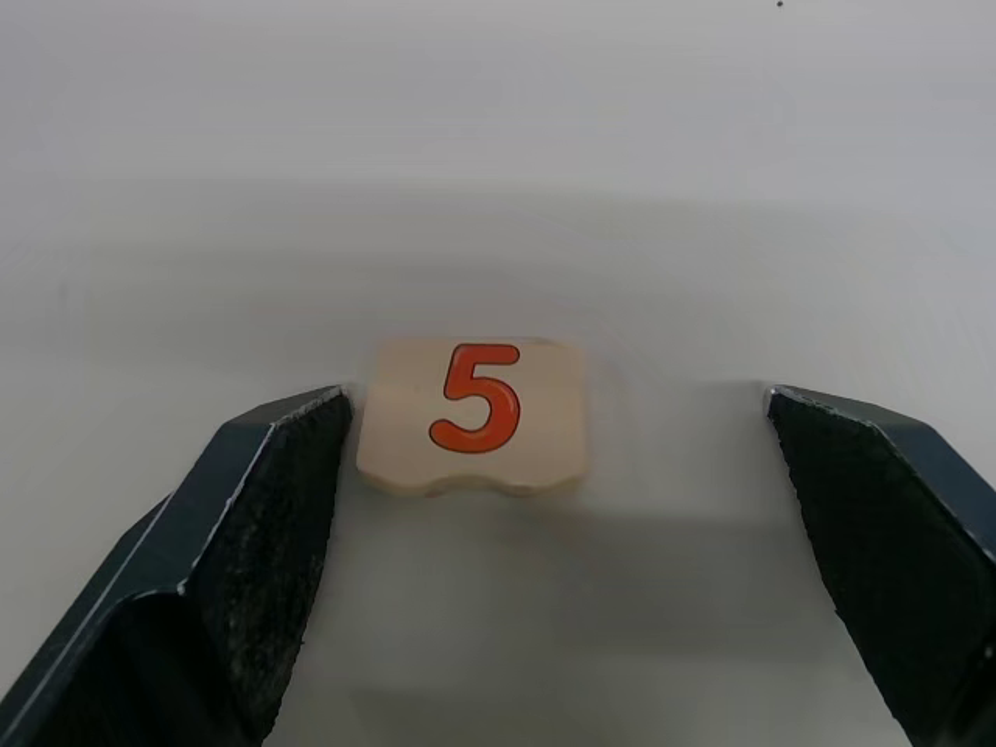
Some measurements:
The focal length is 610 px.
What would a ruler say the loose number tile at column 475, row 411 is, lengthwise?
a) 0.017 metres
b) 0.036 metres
b) 0.036 metres
